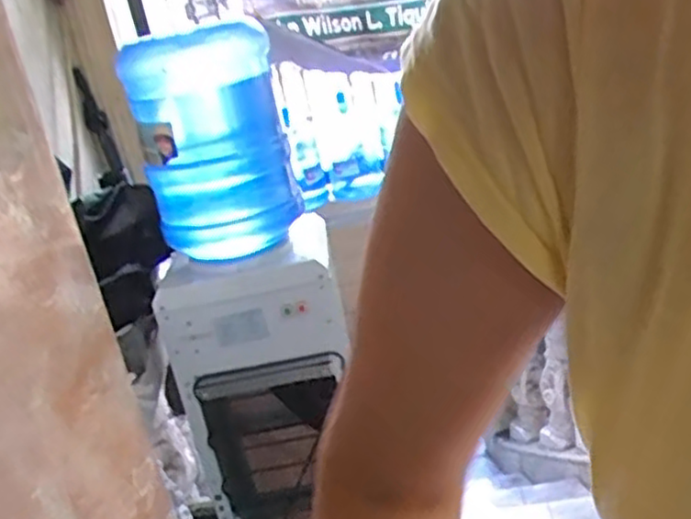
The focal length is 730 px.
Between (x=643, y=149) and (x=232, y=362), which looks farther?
(x=232, y=362)

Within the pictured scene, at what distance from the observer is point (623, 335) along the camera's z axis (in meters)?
0.23

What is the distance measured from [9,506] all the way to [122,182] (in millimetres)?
1044

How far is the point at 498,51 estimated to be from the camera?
22.0 cm

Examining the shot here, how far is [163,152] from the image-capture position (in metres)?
1.19

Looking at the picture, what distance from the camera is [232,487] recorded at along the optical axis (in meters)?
1.37

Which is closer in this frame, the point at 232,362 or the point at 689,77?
the point at 689,77

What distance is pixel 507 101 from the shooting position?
22.3 centimetres

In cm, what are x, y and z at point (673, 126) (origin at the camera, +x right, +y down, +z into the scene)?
(9.0, -3.6, 20.1)

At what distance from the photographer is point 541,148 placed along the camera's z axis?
0.23 meters

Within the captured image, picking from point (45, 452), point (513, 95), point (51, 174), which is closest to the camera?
point (513, 95)

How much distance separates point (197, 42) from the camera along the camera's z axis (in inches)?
46.94

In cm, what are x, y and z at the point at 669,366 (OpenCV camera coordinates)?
(9.7, 3.2, 22.0)

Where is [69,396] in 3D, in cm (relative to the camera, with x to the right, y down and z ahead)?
(-27.2, 13.5, 71.9)

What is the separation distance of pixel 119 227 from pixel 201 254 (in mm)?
209

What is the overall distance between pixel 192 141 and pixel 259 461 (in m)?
0.59

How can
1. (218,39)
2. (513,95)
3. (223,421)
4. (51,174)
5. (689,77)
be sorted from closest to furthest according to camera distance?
(689,77), (513,95), (51,174), (218,39), (223,421)

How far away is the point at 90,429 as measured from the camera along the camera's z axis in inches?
29.66

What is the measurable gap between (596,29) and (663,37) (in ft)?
0.06

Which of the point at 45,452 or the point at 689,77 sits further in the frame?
the point at 45,452

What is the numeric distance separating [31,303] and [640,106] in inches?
24.41

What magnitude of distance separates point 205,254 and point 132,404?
18.24 inches

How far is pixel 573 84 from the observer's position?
211 mm
